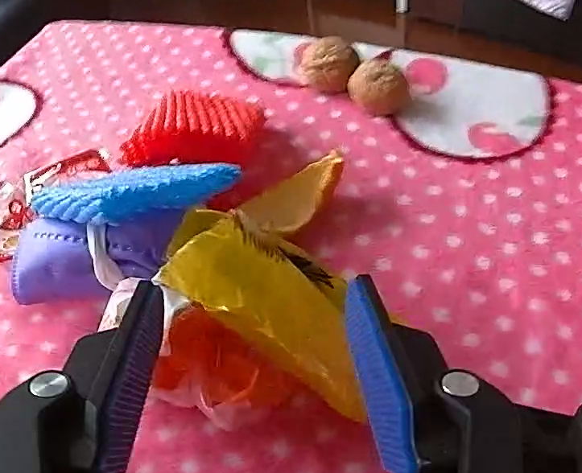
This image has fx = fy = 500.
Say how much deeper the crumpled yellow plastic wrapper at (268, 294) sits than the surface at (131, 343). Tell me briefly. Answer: Close to 5.0 centimetres.
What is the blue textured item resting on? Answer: The purple item
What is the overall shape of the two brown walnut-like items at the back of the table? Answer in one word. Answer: Round
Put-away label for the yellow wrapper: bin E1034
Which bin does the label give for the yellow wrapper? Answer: Bin E1034
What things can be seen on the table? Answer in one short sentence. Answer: There are two walnut-like items, a red ridged item, a blue textured item, a purple item, a piece of orange peel, and some crumpled yellow, red and pink wrappers.
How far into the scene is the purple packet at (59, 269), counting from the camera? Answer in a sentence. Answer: The camera is 18.4 centimetres from the purple packet at (59, 269).
